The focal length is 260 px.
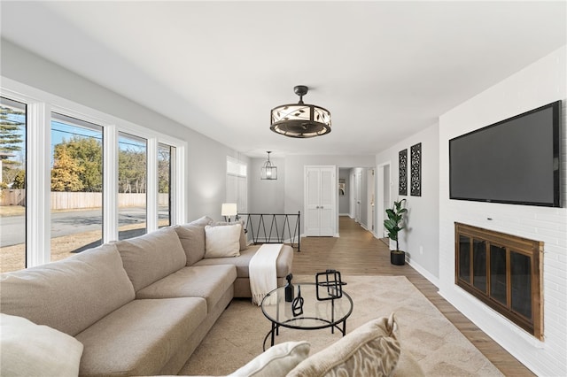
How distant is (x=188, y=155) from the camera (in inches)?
168

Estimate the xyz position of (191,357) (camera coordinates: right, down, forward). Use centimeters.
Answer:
(-77, 142, 221)

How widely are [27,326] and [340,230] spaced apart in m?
8.24

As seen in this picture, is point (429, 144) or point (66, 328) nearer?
point (66, 328)

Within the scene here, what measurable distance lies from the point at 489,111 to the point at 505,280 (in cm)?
160

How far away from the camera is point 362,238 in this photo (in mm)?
7418

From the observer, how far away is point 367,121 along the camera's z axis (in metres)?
3.87

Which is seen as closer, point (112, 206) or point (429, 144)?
point (112, 206)

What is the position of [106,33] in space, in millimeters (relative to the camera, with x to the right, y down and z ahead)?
(-1124, -989, 1672)

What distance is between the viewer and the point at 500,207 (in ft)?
7.97

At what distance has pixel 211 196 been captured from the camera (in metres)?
5.16

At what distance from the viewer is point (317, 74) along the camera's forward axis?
2291 millimetres

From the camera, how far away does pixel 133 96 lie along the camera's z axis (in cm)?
289

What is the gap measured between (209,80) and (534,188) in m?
2.83

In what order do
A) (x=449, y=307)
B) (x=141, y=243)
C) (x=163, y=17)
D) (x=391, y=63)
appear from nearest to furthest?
(x=163, y=17) → (x=391, y=63) → (x=141, y=243) → (x=449, y=307)

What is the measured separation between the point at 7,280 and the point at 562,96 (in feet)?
12.2

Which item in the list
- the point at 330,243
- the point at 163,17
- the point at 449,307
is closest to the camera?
the point at 163,17

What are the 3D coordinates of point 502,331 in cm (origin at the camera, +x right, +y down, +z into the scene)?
(201, 131, 240)

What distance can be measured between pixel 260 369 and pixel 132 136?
10.5 feet

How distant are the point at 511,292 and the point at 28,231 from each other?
3992mm

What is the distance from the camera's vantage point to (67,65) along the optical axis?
213 cm

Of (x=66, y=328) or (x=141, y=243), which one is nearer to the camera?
(x=66, y=328)

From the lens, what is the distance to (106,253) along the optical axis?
2.14m
